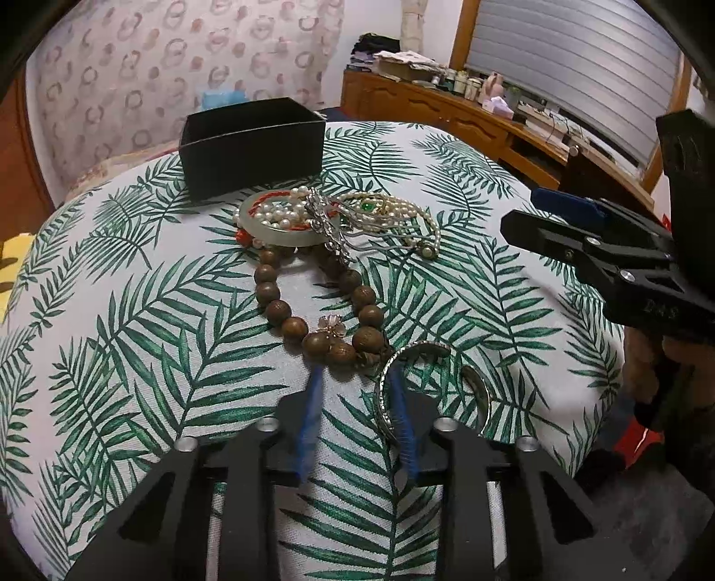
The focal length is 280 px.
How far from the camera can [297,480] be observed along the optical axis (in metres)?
0.06

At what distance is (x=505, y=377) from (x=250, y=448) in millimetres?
141

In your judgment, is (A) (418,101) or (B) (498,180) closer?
(B) (498,180)

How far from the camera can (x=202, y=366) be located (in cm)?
12.3

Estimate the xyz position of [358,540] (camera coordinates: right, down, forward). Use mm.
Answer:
(0, 100, 85)

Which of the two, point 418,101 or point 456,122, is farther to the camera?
point 418,101

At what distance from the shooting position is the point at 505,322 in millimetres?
167

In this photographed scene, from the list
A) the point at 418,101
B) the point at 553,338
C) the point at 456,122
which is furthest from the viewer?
the point at 418,101

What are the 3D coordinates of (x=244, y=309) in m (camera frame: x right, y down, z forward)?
(-0.064, 0.003, 0.147)

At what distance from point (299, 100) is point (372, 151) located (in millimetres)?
2025

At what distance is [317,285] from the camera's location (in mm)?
164

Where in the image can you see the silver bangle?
(431, 385)

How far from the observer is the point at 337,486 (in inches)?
3.94

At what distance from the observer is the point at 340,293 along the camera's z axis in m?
0.16

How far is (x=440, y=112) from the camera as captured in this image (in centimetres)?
121.3

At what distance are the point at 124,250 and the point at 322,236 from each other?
0.17 m

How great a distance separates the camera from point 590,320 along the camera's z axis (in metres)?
0.18

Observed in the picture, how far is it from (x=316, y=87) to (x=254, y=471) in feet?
7.86
